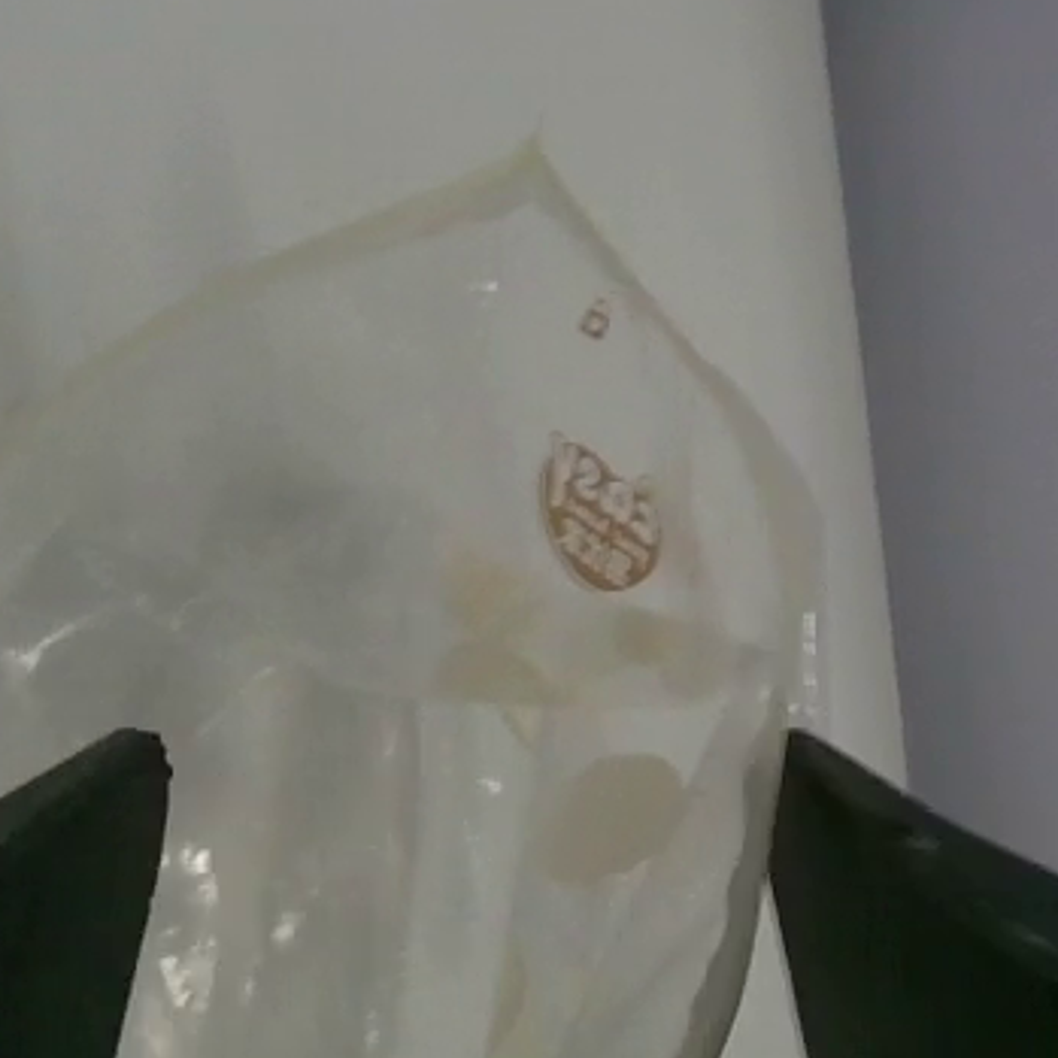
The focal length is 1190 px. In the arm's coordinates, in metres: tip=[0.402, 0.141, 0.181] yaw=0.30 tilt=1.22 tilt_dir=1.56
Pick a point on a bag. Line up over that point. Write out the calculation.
Bag: at (438, 553)
Going straight down, the gripper lands at: (6, 801)
Gap right in the image ≈ 0.116 m
Gap up in the image ≈ 0.077 m
Image right, in the arm's axes = (cos(yaw), sin(yaw)) = (cos(0.30), sin(0.30)) = (0.955, 0.296)
Image up, in the arm's axes = (-sin(yaw), cos(yaw)) = (-0.296, 0.955)
Move = gap right × image right + gap up × image up = 0.116 × (0.955, 0.296) + 0.077 × (-0.296, 0.955) = (0.088, 0.108) m
New position = tip + move = (0.402, 0.141) + (0.088, 0.108) = (0.490, 0.249) m
Length of the move = √(0.088² + 0.108²) = 0.139 m
Lined up already (within 0.02 m)? 0.139 ≥ 0.02, so no
